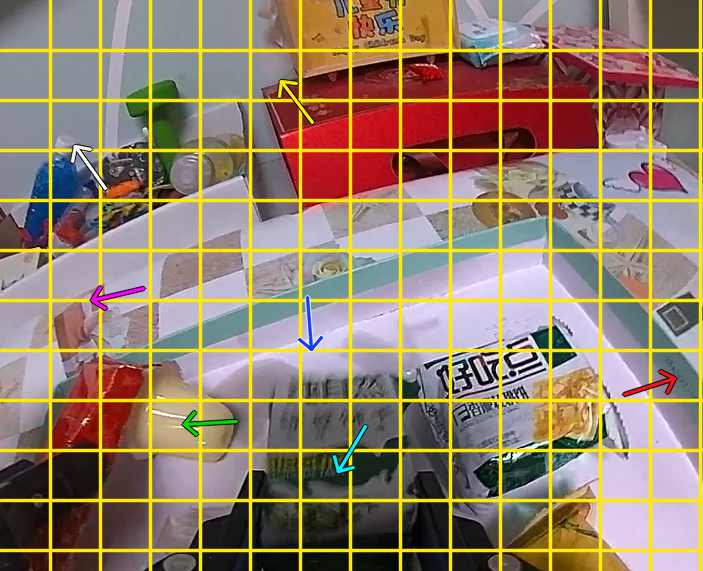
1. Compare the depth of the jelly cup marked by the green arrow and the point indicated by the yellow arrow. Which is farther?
The point indicated by the yellow arrow
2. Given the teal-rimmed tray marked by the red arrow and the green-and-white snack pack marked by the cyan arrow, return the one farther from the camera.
The teal-rimmed tray
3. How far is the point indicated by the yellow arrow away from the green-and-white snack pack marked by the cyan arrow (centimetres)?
Approx. 57.7 cm
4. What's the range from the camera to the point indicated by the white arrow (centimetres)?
Approx. 46.5 cm
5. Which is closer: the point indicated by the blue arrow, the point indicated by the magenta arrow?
The point indicated by the blue arrow
